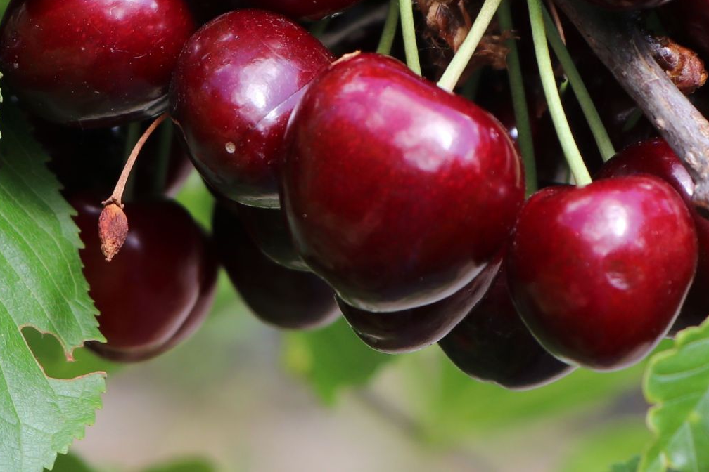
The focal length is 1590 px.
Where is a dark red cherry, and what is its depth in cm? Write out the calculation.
Location: (396, 185)
Edges: (324, 73), (461, 286)
Size in the image = √((461 − 324)² + (286 − 73)²) = 253 px
True size ≈ 2.6 cm
Distance from the camera = focal length × true size ÷ size in the image = 1590 × 2.6 ÷ 253 = 16.3 cm
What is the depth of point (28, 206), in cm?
19.8
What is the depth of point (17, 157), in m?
0.202
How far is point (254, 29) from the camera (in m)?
0.179
